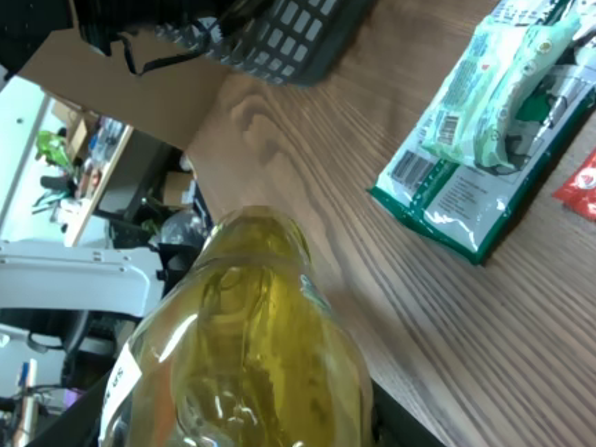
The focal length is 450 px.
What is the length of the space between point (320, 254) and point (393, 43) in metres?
0.267

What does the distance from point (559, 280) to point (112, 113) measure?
2.752 feet

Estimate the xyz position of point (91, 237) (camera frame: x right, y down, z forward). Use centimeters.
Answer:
(-133.6, 9.4, 275.2)

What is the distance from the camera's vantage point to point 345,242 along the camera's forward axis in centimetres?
51.4

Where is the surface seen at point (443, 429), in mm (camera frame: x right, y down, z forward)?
(113, 162, 367)

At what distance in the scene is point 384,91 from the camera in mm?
539

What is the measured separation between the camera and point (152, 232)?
2.592 metres

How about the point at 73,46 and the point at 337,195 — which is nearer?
the point at 337,195

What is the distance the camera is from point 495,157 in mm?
374

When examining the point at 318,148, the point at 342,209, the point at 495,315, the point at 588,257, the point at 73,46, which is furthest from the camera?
the point at 73,46

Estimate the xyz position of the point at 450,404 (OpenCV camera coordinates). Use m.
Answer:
(0.118, 0.143, 0.370)

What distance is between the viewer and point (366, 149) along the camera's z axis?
1.751ft

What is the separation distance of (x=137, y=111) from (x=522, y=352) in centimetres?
82.2

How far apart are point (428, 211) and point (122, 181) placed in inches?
92.39

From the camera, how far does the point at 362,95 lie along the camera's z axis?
56.8cm

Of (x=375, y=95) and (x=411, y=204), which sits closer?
(x=411, y=204)

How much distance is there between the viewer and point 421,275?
42.6 cm

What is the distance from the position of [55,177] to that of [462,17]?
2.293 meters

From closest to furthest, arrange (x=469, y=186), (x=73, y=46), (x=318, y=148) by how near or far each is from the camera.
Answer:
(x=469, y=186), (x=318, y=148), (x=73, y=46)

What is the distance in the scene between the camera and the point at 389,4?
57.9 cm

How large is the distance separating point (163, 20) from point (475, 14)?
31.4 cm

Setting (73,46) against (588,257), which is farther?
(73,46)

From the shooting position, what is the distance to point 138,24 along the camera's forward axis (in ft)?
1.068
